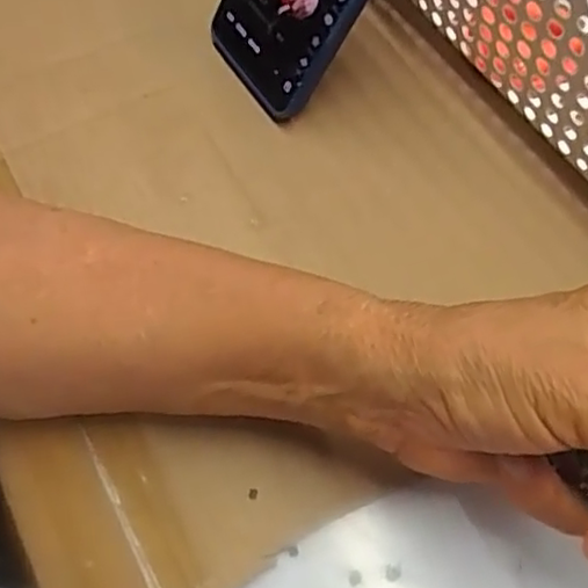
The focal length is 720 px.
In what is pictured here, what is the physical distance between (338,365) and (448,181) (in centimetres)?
15.1

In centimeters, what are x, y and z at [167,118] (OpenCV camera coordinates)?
(-6.4, -9.2, 37.4)

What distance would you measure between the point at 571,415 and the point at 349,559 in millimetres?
117

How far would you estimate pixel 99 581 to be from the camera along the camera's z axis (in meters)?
0.280

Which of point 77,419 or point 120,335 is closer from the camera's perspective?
point 120,335

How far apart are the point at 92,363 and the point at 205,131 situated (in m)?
0.156

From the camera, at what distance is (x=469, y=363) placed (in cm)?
21.9

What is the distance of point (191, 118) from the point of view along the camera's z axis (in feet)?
1.226

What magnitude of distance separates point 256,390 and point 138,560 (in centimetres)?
8.2

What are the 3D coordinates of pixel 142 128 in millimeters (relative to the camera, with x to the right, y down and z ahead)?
(-77, -86, 371)

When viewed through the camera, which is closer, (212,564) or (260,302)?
(260,302)

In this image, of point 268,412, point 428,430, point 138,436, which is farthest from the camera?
point 138,436

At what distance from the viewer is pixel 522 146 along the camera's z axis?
14.49 inches

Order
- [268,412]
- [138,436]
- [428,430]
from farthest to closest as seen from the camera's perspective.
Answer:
[138,436] > [268,412] > [428,430]

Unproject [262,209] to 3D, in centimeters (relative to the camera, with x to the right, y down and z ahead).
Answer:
(-1.4, -4.2, 34.8)

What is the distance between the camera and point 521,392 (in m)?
0.212

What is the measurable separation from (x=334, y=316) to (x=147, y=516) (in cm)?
11.3

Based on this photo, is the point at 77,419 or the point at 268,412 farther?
the point at 77,419

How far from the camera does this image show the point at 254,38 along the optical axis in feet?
1.196

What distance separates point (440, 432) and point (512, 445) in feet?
0.074

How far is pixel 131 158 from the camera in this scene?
0.362 meters

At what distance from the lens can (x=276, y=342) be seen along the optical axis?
0.248 meters

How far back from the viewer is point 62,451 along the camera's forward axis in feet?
0.964
